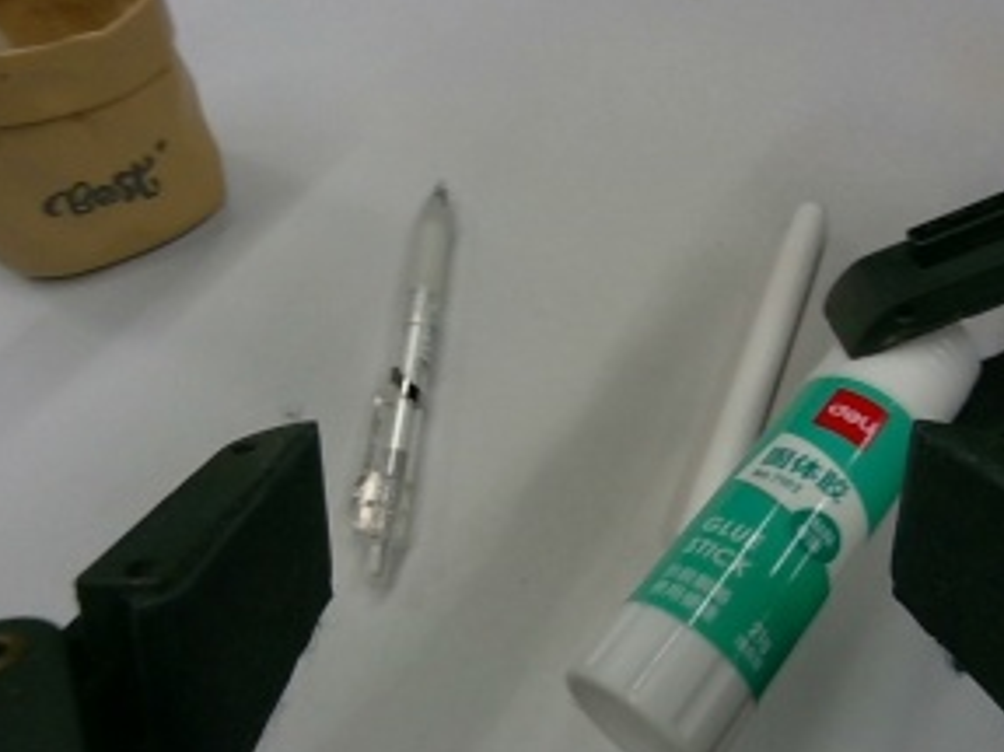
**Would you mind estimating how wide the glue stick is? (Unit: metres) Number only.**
0.021

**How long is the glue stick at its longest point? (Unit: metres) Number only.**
0.090

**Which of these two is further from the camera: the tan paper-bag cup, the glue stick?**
tan paper-bag cup

